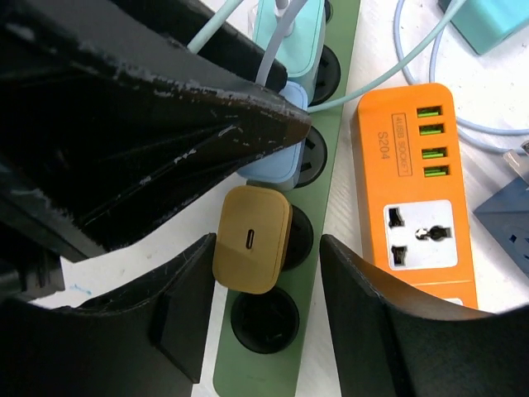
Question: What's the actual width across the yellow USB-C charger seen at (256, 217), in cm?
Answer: That'd be about 2.9 cm.

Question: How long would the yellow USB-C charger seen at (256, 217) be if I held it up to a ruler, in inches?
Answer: Probably 1.7 in.

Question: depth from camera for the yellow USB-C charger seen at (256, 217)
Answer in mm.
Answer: Maybe 132 mm.

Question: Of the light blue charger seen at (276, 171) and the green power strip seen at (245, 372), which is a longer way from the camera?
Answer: Farther: the green power strip

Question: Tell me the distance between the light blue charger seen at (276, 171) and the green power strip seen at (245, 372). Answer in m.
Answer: It's about 0.115 m.

